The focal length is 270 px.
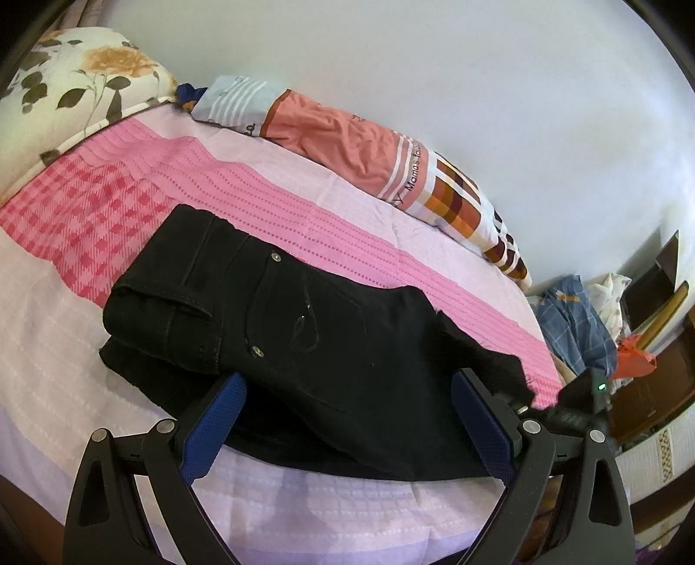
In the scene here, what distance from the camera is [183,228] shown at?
0.173 metres

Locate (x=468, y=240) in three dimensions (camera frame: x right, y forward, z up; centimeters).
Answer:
(29.8, 60.8, 13.5)

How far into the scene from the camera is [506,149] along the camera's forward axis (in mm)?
555

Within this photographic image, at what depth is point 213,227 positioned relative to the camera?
191mm

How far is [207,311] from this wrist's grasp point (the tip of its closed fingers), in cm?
8.7

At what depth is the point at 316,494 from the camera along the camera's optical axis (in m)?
0.155

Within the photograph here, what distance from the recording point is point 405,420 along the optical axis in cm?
21.5

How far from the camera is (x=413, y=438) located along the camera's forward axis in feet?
0.676

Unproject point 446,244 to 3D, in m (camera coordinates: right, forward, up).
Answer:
(0.222, 0.573, 0.113)

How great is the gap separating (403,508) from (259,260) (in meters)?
0.247

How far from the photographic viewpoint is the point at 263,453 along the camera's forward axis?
0.153m

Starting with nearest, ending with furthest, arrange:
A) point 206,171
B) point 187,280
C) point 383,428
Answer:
point 187,280 → point 383,428 → point 206,171

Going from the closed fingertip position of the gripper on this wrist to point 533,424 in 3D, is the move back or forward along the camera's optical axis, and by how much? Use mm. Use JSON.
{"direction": "back", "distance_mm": 65}

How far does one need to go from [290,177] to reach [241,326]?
305 millimetres

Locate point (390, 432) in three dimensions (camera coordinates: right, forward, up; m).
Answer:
(0.035, 0.201, -0.115)

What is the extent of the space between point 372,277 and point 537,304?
3.019 feet

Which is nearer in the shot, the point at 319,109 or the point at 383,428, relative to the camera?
the point at 383,428

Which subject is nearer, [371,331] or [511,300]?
[371,331]

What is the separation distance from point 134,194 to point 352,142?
0.395 meters

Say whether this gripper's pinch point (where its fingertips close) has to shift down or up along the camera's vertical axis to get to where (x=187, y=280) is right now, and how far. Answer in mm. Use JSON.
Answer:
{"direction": "up", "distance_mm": 44}

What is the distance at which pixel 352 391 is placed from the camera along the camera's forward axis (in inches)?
8.25

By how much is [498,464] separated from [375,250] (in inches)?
13.72

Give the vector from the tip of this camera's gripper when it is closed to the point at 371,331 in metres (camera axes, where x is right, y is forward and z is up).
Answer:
(0.022, 0.121, 0.000)

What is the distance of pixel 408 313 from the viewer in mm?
301

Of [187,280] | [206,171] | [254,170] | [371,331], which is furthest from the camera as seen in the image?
[254,170]

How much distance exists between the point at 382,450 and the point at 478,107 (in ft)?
2.355
